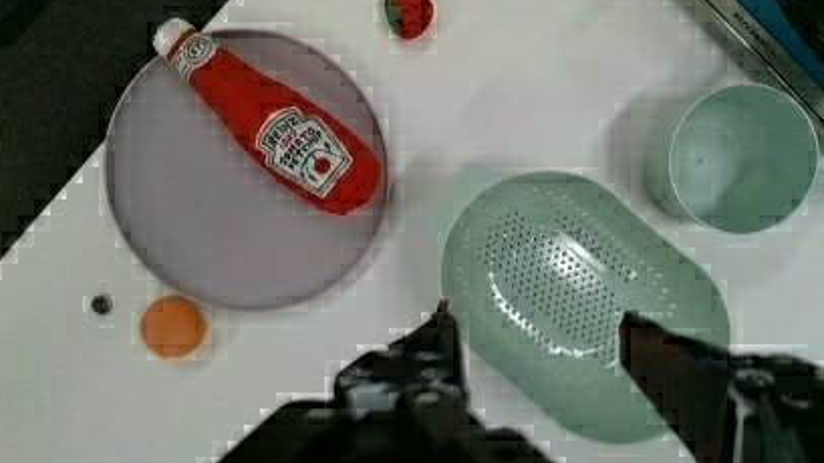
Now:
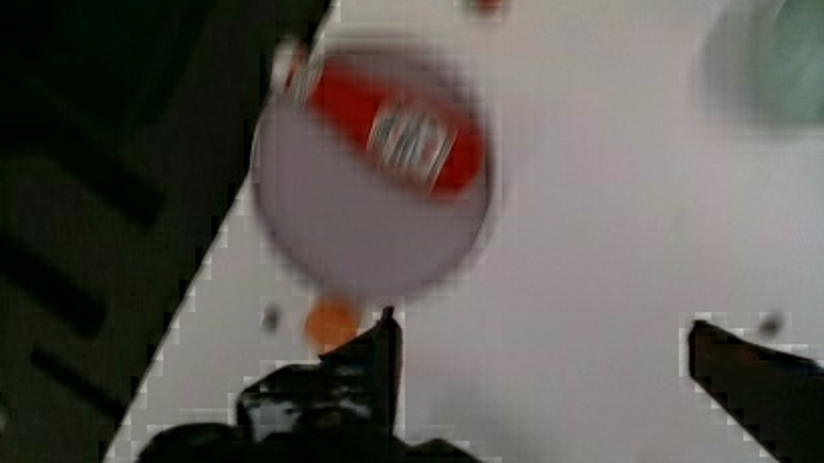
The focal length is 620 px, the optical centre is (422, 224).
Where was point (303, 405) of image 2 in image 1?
on the gripper
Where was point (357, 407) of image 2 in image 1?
on the gripper
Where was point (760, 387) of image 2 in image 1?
on the gripper
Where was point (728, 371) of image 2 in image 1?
on the gripper
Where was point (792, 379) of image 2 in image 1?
on the gripper
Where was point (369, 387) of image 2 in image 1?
on the gripper
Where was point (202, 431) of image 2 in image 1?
on the gripper
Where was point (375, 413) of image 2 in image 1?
on the gripper
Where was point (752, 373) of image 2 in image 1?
on the gripper
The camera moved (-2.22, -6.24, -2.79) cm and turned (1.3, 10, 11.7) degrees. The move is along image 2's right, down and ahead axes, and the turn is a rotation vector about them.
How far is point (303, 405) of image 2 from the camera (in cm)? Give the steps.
In image 1: it moves with the camera, so can't triangulate
Depth by eye ≈ 10.8 cm
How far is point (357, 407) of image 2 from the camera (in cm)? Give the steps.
In image 1: it moves with the camera, so can't triangulate
Depth by eye ≈ 10.7 cm
